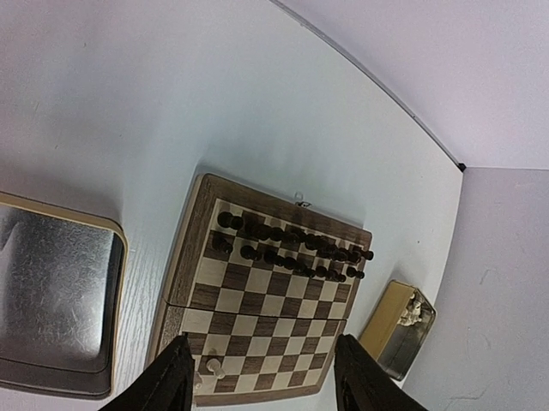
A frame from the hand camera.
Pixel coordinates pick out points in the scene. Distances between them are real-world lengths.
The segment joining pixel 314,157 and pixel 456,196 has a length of 53.8 cm.
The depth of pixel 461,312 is 62.4 cm.
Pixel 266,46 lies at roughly 34.7 cm from the camera.
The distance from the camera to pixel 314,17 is 38.0 cm.
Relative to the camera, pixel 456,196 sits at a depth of 68.5 cm.
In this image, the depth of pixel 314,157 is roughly 39.9 cm.
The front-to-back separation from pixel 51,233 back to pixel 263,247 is 10.8 cm.
